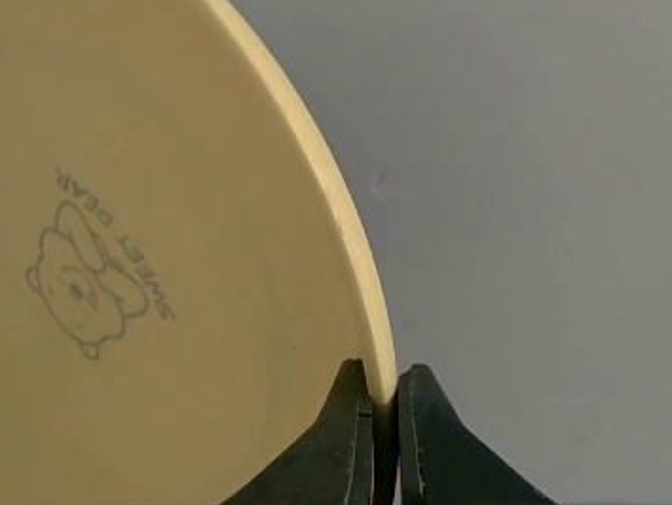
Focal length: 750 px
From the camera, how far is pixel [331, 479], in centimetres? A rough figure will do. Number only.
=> 9
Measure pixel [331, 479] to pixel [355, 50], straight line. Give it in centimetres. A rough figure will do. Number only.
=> 33
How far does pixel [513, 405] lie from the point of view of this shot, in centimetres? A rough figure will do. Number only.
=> 40
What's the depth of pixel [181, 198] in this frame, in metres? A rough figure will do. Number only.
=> 0.16
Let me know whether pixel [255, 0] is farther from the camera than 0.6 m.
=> No.
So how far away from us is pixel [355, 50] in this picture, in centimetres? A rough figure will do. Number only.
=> 39
